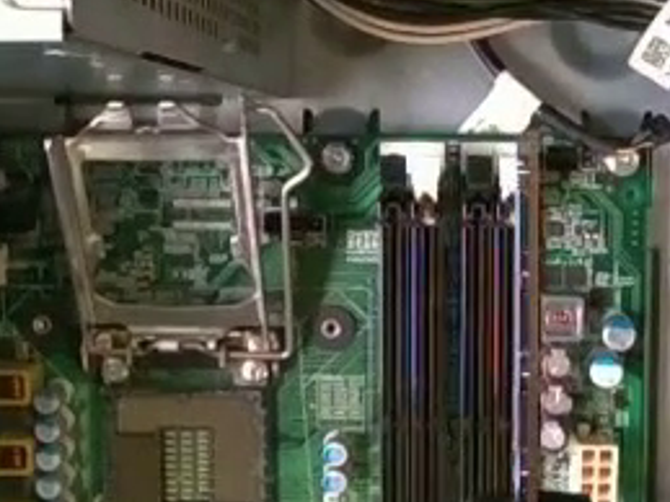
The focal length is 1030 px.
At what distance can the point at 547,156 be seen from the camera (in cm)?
25.1

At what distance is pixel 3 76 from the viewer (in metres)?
0.19

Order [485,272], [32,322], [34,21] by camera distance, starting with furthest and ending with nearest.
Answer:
[32,322] → [485,272] → [34,21]

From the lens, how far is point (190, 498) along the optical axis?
0.27m

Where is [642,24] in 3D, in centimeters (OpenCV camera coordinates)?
(7.6, -5.6, 24.4)

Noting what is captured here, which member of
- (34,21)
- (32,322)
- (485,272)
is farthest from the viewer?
(32,322)

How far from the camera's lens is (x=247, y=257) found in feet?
0.83

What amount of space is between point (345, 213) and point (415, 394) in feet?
0.16

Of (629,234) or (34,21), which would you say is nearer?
(34,21)

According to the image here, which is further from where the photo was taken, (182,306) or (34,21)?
(182,306)

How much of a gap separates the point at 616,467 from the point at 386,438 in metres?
0.06

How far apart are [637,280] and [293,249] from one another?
0.287 ft

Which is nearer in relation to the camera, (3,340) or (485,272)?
(485,272)

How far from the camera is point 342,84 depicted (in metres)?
0.27

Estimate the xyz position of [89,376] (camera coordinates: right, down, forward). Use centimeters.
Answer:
(-6.3, 3.2, 27.4)

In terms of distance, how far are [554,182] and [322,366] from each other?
76mm

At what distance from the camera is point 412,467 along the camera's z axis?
261 millimetres

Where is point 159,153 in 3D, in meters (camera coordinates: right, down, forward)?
(-0.040, -0.022, 0.241)

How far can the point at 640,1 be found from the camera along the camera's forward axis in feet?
0.80

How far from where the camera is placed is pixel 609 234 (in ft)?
0.83

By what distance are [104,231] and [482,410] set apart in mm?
107

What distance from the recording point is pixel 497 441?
25.7cm
